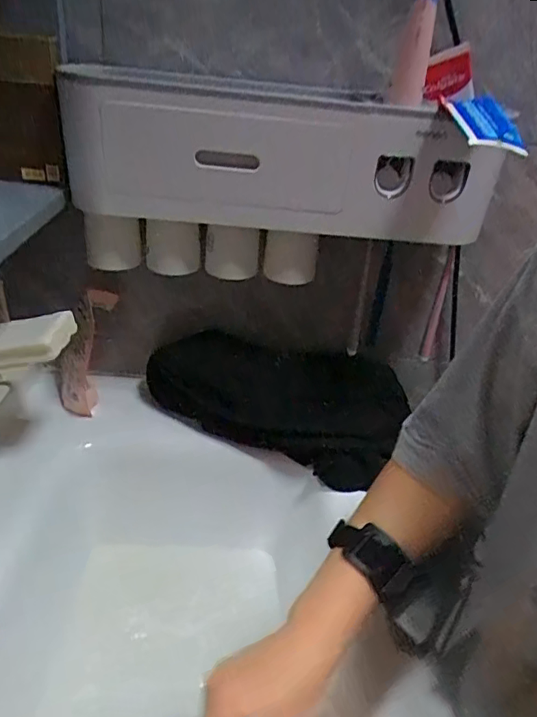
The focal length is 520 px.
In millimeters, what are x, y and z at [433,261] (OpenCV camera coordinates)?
(201, -118, 638)

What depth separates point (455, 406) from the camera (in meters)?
0.412

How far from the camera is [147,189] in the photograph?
59.7 cm

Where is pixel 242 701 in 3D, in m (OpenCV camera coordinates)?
(-0.017, 0.223, 0.341)

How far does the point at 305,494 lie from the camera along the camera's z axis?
2.172 ft

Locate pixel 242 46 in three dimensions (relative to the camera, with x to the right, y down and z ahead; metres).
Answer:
(-0.027, -0.321, 0.540)

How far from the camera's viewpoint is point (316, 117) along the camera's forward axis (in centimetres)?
51.9

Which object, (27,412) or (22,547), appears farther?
(27,412)

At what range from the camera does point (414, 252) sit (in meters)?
0.624

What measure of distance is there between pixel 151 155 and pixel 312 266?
8.63 inches

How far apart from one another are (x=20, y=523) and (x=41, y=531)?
0.081ft

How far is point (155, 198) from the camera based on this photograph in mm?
621

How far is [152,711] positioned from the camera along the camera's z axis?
20.28 inches

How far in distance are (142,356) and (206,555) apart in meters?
0.303

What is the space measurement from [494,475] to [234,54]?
0.473 metres

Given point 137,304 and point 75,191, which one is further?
point 137,304

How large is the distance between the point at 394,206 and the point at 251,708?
18.26 inches

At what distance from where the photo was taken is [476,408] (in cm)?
39.8

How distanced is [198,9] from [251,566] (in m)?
0.588

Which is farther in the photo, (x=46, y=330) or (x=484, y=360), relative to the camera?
(x=46, y=330)

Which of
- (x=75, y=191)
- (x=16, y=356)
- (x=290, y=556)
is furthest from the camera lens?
(x=290, y=556)

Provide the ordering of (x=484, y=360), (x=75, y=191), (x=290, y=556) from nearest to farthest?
(x=484, y=360), (x=75, y=191), (x=290, y=556)

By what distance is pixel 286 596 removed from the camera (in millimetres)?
617
